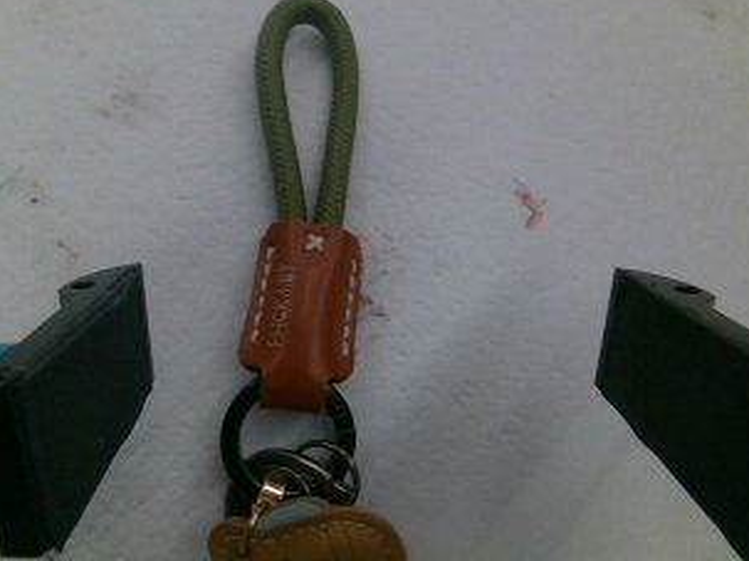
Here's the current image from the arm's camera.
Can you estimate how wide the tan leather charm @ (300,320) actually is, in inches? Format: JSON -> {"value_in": 0.9}
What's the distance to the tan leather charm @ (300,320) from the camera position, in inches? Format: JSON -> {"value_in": 4.3}
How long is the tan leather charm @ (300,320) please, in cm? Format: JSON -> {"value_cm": 4.0}
